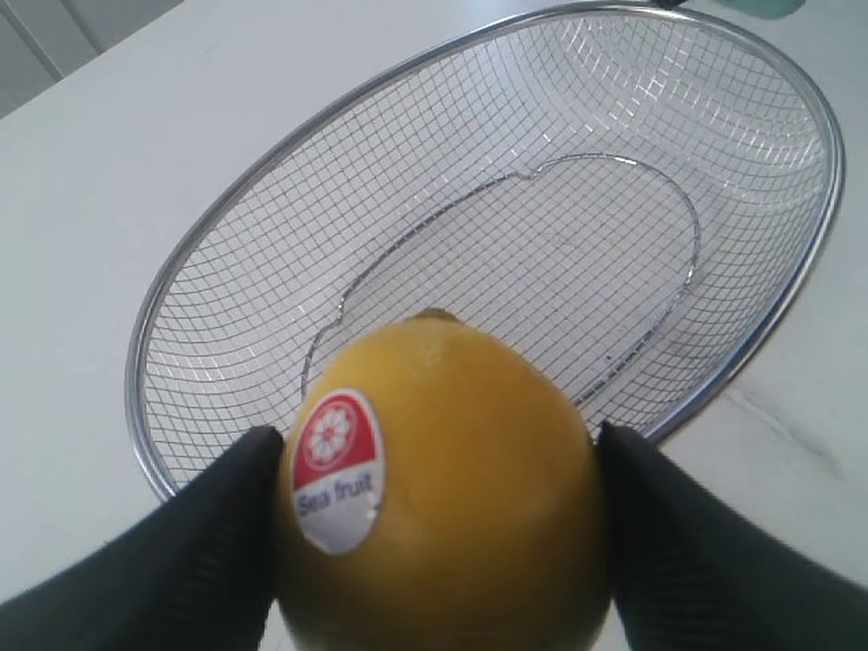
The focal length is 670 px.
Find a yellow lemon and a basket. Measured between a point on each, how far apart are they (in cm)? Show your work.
Yellow lemon: pixel (442, 482), depth ≈ 9.0 cm
Basket: pixel (156, 293), depth ≈ 27.5 cm
Gap in the image plane ≈ 11.7 cm
Depth gap = 27.5 − 9.0 = 18.5 cm
Total distance = √(gap in the image plane² + depth gap²) = √(11.7² + 18.5²) = 21.9 cm
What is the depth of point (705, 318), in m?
0.29
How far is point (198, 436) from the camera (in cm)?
27.1
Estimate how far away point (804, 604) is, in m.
0.07
